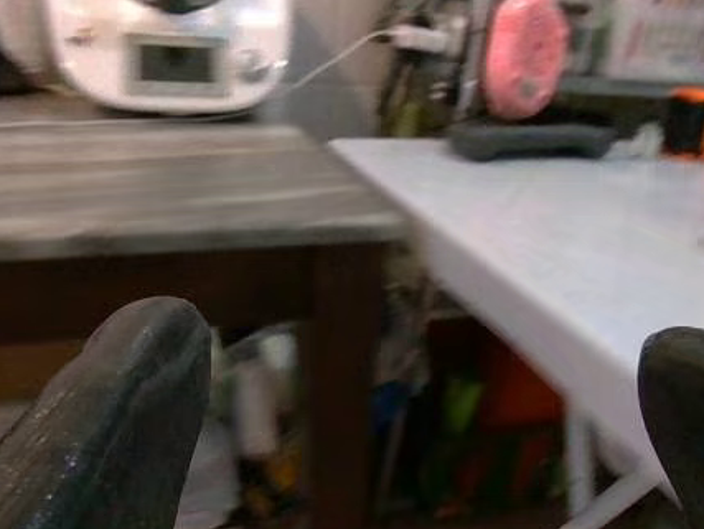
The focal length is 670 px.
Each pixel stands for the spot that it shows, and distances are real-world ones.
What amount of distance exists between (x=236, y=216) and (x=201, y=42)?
0.414 metres

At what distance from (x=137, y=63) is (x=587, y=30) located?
59.6cm

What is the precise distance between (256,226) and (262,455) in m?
0.591

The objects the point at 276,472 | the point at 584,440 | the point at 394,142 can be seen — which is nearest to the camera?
the point at 584,440

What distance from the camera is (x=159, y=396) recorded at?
0.257 ft

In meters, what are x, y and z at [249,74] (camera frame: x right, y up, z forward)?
(-0.126, 0.234, 0.837)

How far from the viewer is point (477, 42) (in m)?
0.849

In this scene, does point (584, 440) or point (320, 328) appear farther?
point (584, 440)

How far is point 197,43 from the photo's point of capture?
836 millimetres

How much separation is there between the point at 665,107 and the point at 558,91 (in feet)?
0.471

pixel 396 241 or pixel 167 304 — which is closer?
pixel 167 304

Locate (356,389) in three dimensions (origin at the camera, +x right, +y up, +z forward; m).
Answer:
(0.004, -0.114, 0.597)

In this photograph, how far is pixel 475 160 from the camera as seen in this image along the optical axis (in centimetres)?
76.8

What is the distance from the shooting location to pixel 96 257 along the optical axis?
1.506 feet

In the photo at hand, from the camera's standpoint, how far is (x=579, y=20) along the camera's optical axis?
2.960ft

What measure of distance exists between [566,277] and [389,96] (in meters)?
0.733

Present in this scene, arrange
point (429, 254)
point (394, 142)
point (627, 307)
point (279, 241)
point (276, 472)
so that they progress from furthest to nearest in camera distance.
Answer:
point (276, 472) → point (394, 142) → point (429, 254) → point (279, 241) → point (627, 307)

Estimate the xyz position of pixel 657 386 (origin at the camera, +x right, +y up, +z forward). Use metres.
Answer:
(0.044, -0.018, 0.093)

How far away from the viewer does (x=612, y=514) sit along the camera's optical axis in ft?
2.163

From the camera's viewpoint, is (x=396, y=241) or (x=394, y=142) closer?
(x=396, y=241)

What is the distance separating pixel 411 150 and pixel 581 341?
1.547 ft

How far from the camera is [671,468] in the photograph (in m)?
0.090

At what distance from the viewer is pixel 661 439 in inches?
3.63
